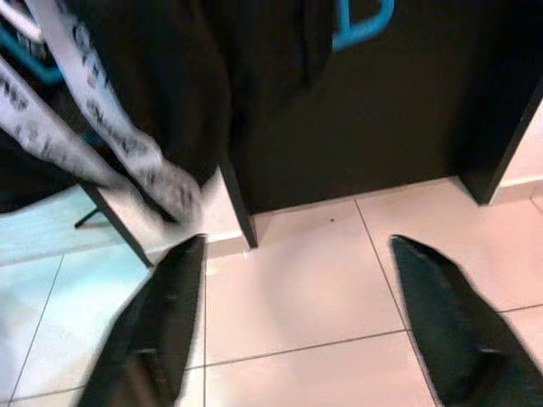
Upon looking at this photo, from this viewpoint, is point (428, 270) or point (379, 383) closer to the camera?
point (428, 270)

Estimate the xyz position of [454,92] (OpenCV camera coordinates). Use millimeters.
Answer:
(485, -277, 911)

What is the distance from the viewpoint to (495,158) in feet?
3.157

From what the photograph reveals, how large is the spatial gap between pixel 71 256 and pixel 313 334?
849 millimetres

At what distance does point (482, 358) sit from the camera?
6.9cm

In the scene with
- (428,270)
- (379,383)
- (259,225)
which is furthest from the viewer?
(259,225)

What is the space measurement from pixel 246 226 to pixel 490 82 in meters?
0.762

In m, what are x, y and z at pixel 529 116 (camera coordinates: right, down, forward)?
(0.636, -0.199, 0.847)

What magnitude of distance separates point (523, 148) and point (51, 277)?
1.452 m

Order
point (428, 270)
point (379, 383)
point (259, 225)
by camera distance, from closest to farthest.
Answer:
point (428, 270) → point (379, 383) → point (259, 225)

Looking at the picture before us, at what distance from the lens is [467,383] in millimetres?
73

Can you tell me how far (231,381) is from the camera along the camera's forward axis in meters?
0.866

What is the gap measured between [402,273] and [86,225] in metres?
1.291

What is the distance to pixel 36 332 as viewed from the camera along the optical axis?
0.977 meters

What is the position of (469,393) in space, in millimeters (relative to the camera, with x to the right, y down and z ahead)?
(43, 43, 75)

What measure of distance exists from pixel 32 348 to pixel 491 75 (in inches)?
56.38

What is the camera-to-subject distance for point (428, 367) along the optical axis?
0.281 feet

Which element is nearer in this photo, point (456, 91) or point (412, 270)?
point (412, 270)

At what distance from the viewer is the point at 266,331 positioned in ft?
3.052

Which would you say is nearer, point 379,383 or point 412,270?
point 412,270

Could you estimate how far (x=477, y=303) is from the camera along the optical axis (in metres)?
0.078

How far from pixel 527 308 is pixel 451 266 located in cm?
100.1

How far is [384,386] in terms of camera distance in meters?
0.809
